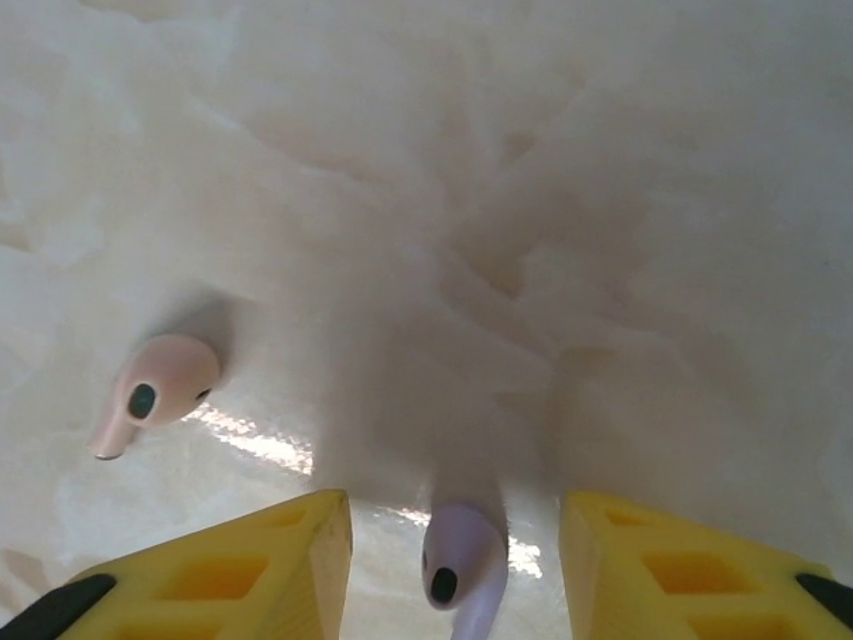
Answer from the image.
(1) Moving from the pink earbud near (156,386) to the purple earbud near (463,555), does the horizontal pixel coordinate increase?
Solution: yes
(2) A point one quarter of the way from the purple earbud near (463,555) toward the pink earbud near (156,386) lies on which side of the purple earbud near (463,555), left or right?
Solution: left
